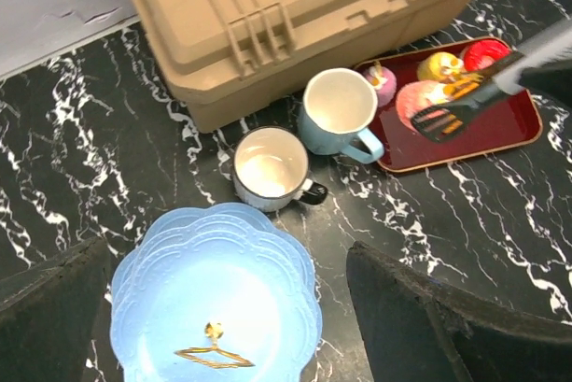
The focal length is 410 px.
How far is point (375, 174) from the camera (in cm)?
55.8
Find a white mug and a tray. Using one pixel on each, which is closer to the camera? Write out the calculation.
White mug: pixel (271, 178), depth ≈ 46.2 cm
Tray: pixel (508, 127), depth ≈ 56.7 cm
Depths: 46.2 < 56.7
Closer: white mug
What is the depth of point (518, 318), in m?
0.077
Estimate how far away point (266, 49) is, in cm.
39.0
